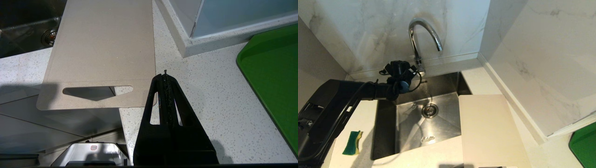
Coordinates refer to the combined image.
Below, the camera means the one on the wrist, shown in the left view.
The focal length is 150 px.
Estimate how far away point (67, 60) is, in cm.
36.9
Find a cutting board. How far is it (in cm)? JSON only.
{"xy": [102, 51], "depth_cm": 37.8}
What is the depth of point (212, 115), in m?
0.311
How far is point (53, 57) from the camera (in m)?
0.373
